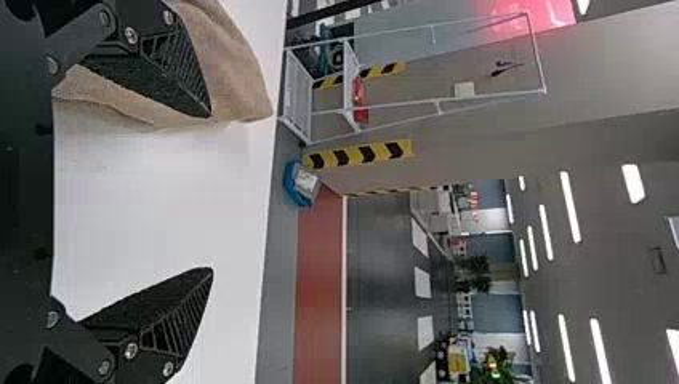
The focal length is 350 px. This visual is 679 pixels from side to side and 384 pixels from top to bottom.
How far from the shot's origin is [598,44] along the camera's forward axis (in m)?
1.996

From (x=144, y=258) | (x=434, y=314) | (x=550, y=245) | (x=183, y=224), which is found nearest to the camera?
(x=144, y=258)

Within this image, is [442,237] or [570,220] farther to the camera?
[442,237]

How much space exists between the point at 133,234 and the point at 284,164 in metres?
1.956

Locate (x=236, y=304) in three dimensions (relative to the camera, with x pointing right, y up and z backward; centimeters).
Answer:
(-15.4, -16.3, -49.3)

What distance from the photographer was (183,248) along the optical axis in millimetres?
418

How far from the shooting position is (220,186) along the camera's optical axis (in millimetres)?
495

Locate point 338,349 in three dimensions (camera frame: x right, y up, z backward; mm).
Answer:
(-50, -1303, -2835)

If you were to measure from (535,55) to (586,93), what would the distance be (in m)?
0.358

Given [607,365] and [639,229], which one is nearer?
[639,229]

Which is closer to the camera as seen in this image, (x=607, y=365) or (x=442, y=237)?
(x=607, y=365)

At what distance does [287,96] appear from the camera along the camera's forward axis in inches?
89.37

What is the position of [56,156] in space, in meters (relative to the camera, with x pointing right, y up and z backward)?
(-0.260, 0.031, -0.311)

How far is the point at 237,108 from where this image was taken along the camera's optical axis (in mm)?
459

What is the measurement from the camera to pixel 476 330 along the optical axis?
13.110 metres

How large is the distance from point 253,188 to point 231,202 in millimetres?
62

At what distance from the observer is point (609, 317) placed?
4515 mm

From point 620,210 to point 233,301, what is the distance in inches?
182.52

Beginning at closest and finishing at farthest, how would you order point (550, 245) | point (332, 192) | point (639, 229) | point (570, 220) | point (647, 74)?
point (647, 74), point (332, 192), point (639, 229), point (570, 220), point (550, 245)

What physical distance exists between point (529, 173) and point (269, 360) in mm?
2222

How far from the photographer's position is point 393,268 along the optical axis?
494.1 centimetres

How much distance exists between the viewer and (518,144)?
2.177m

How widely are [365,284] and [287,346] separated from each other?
1699mm
